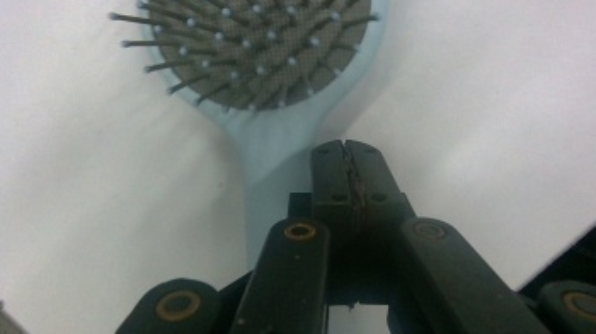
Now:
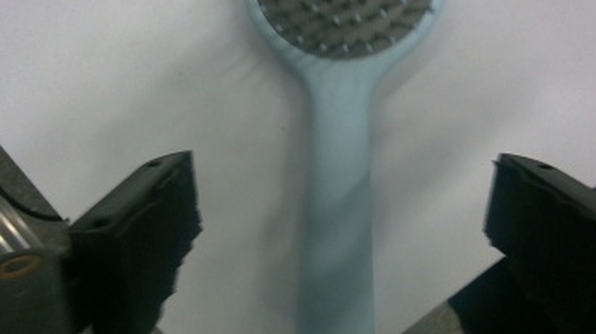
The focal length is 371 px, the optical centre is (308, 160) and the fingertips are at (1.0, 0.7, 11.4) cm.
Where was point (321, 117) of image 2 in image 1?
[252, 177]
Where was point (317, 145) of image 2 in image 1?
[251, 209]
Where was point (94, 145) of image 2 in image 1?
[18, 218]
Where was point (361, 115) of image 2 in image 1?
[299, 169]
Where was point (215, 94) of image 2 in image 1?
[139, 152]
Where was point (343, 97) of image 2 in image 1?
[272, 154]
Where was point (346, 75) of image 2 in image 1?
[274, 126]
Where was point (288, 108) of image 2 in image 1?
[223, 161]
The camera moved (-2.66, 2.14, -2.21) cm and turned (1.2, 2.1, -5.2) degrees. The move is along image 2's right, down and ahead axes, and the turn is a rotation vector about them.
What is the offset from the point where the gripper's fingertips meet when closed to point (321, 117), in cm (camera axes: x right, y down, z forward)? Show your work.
In image 1: (252, 177)
Lens distortion: small
Corrected for the turn = (252, 177) rotated by (-1.2, -2.1, 5.2) degrees = (236, 179)
Shift in x = 236 - 321 = -85 px
Pixels from centre = 236 - 308 = -72 px
Depth = (focal length * move right - pixels from centre * move ahead) / shift = (371 * (-2.66) - (-72) * (-2.21)) / (-85) = (-986.86 - 159.12) / (-85) = -1145.98 / (-85) = 13.5 cm
Right of the camera = (x - centre x) * depth / focal length = (321 - 308) * 13.5 / 371 = 0.5 cm
Down from the camera = (y - centre y) * depth / focal length = (117 - 160) * 13.5 / 371 = -1.6 cm
From the fingertips = (right, down, depth) - fingertips = (0.5, -1.6, 13.5) - (1.0, 0.7, 11.4) = (-0.5, -2.3, 2.1) cm
If I closed now, would that point be between the fingertips? no
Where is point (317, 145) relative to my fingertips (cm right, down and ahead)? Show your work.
In image 1: (251, 209)
Lens distortion: small
Corrected for the turn = (251, 209) rotated by (-1.2, -2.1, 5.2) degrees = (232, 211)
Shift in x = 232 - 317 = -85 px
Pixels from centre = 232 - 308 = -76 px
Depth = (focal length * move right - pixels from centre * move ahead) / shift = (371 * (-2.66) - (-76) * (-2.21)) / (-85) = (-986.86 - 167.96) / (-85) = -1154.82 / (-85) = 13.6 cm
Right of the camera = (x - centre x) * depth / focal length = (317 - 308) * 13.6 / 371 = 0.3 cm
Down from the camera = (y - centre y) * depth / focal length = (145 - 160) * 13.6 / 371 = -0.5 cm
From the fingertips = (right, down, depth) - fingertips = (0.3, -0.5, 13.6) - (1.0, 0.7, 11.4) = (-0.7, -1.2, 2.2) cm
If I closed now, would that point be between the fingertips? no
